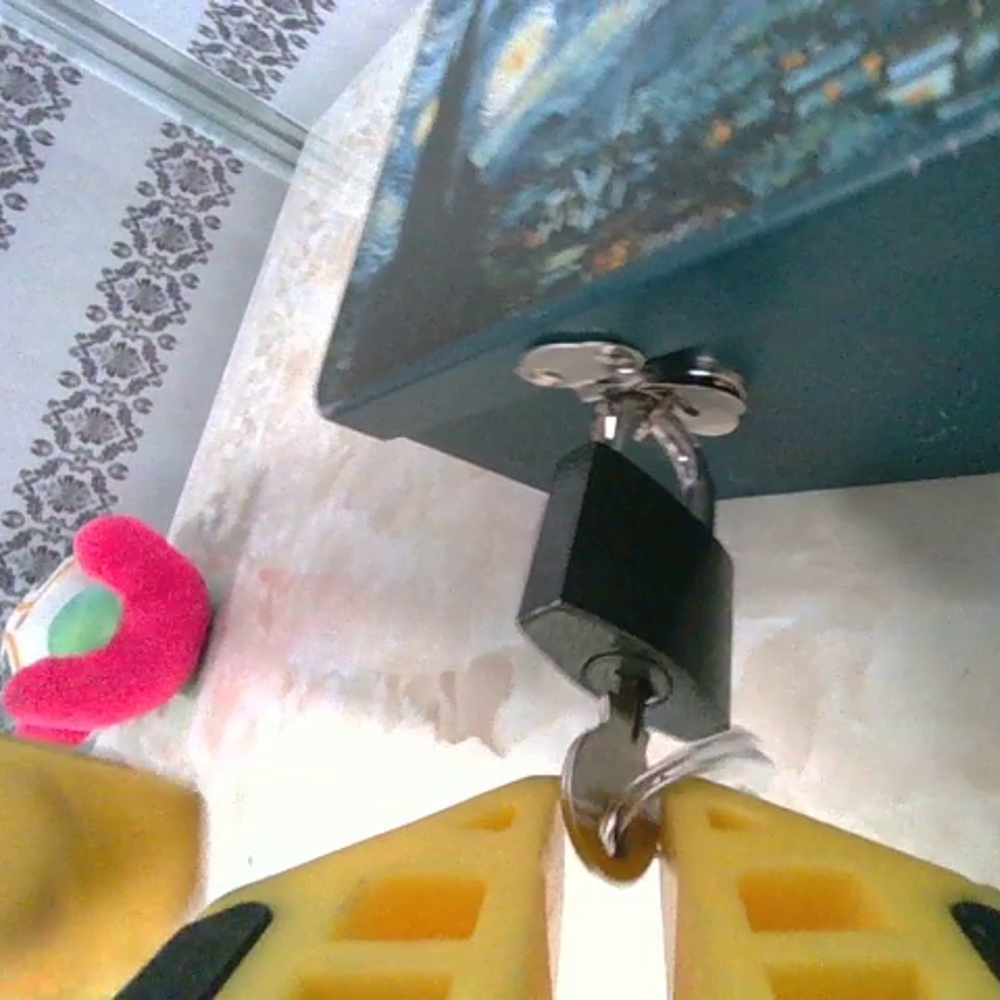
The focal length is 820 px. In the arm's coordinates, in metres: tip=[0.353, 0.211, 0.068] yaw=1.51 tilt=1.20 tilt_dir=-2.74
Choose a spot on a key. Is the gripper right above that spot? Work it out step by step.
Key: pixel (617, 726)
Going straight down, the gripper lands at: (896, 860)
Offset right in the image: about 0.007 m (as if seen from straight overhead; perspective puts the point's pixel left of the landing spot)
Offset up in the image: about 0.008 m
Image right, in the arm's axes = (cos(yaw), sin(yaw)) = (cos(1.51), sin(1.51)) = (0.061, 0.998)
Image up, in the arm's axes = (-sin(yaw), cos(yaw)) = (-0.998, 0.061)
Move = offset right * image right + offset up * image up = 0.007 * (0.061, 0.998) + 0.008 * (-0.998, 0.061) = (-0.008, 0.007) m
New position = tip + move = (0.353, 0.211) + (-0.008, 0.007) = (0.345, 0.218) m
Length of the move = sqrt((-0.008)^2 + 0.007^2) = 0.011 m
Lined up (within 0.02 m)? 0.011 < 0.02, so yes
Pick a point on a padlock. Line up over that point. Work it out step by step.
Padlock: pixel (628, 586)
Going straight down, the gripper lands at: (896, 860)
Offset right in the image: about 0.011 m (as if seen from straight overhead; perspective puts the point's pixel left of the landing spot)
Offset up in the image: about 0.023 m
Image right, in the arm's axes = (cos(yaw), sin(yaw)) = (cos(1.51), sin(1.51)) = (0.061, 0.998)
Image up, in the arm's axes = (-sin(yaw), cos(yaw)) = (-0.998, 0.061)
Move = offset right * image right + offset up * image up = 0.011 * (0.061, 0.998) + 0.023 * (-0.998, 0.061) = (-0.022, 0.012) m
New position = tip + move = (0.353, 0.211) + (-0.022, 0.012) = (0.331, 0.223) m
Length of the move = sqrt((-0.022)^2 + 0.012^2) = 0.025 m
Lined up to begin with (within 0.02 m)? 0.025 >= 0.02, so no
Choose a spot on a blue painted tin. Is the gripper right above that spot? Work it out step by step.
Blue painted tin: pixel (942, 315)
Going straight down, the gripper lands at: (896, 860)
Offset right in the image: about 0.048 m
Offset up in the image: about 0.047 m
Image right, in the arm's axes = (cos(yaw), sin(yaw)) = (cos(1.51), sin(1.51)) = (0.061, 0.998)
Image up, in the arm's axes = (-sin(yaw), cos(yaw)) = (-0.998, 0.061)
Move = offset right * image right + offset up * image up = 0.048 * (0.061, 0.998) + 0.047 * (-0.998, 0.061) = (-0.044, 0.051) m
New position = tip + move = (0.353, 0.211) + (-0.044, 0.051) = (0.309, 0.262) m
Length of the move = sqrt((-0.044)^2 + 0.051^2) = 0.067 m
Lined up (within 0.02 m)? 0.067 >= 0.02, so no
